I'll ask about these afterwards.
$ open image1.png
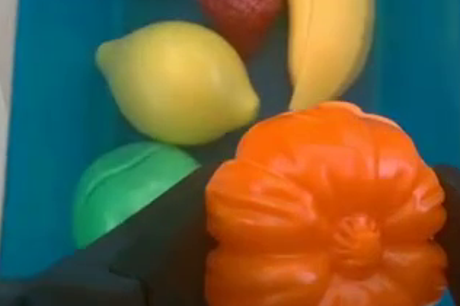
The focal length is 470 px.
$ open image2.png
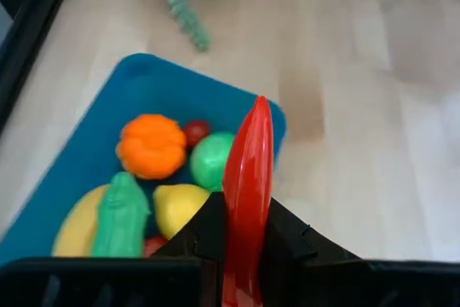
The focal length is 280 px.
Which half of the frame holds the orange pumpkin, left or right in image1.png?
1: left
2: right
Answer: 2: right
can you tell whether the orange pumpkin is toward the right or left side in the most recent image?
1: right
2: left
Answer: 2: left
